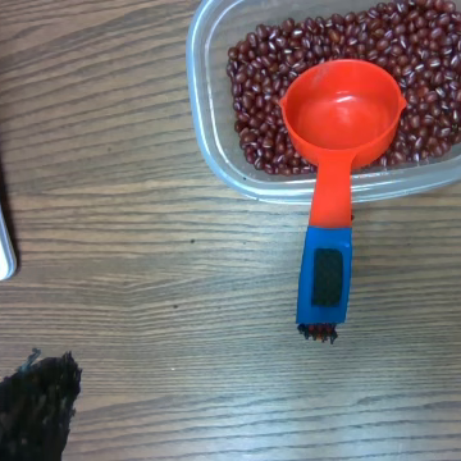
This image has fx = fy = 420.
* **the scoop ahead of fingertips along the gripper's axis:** 183 mm
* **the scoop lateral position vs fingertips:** Right: 34 mm
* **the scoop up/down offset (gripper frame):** Up: 36 mm
